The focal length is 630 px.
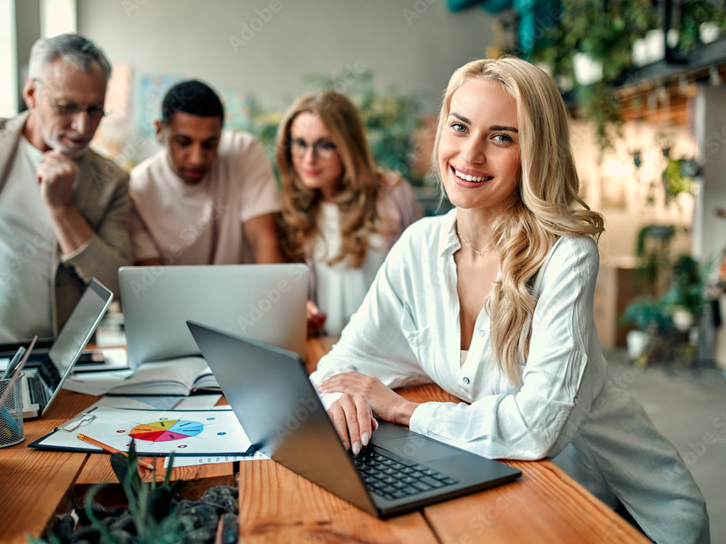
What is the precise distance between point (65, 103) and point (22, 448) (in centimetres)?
113

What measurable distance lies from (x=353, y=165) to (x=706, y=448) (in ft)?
8.73

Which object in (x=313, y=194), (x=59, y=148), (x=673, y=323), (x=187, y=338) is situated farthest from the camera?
(x=673, y=323)

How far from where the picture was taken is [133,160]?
6387 mm

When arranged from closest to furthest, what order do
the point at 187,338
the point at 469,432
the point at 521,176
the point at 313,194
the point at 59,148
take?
the point at 469,432 → the point at 521,176 → the point at 187,338 → the point at 59,148 → the point at 313,194

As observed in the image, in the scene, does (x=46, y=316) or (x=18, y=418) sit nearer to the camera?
(x=18, y=418)

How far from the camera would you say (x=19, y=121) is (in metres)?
1.94

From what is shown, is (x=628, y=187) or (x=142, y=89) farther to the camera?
(x=628, y=187)

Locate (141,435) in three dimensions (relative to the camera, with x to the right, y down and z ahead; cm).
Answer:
(-39, 28, 111)

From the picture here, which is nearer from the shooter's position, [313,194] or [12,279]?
[12,279]

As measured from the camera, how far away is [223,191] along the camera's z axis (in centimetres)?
234

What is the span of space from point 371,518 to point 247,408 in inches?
11.3

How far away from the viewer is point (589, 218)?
1301 mm

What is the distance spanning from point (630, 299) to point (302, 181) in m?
5.20

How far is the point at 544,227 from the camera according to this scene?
1277 mm

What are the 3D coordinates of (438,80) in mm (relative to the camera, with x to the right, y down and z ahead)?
(860, -2188, 7240)

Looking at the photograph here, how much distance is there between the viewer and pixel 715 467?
10.8 ft

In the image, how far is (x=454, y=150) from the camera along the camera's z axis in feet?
4.37

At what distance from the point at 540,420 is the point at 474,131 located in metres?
0.59

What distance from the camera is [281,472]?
96 centimetres

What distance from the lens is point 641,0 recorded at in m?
5.07

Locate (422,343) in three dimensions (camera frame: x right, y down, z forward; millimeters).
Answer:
(136, 164, 1453)

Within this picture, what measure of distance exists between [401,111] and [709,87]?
109 inches
